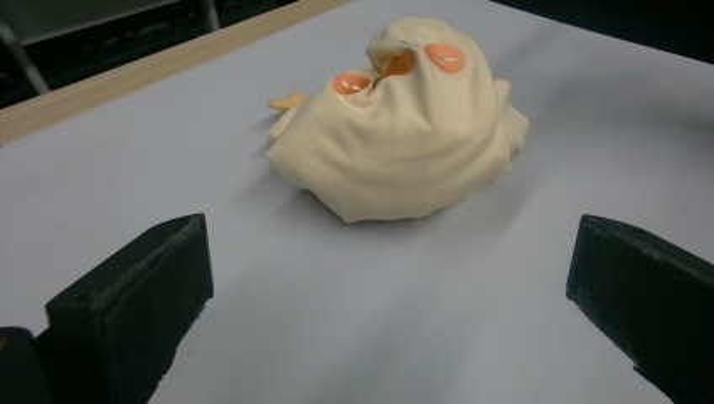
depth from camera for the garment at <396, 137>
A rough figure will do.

21cm

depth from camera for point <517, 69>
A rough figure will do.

42cm

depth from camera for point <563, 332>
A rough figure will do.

21cm

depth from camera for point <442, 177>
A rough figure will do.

22cm

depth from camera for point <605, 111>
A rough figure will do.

37cm

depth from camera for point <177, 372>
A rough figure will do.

19cm

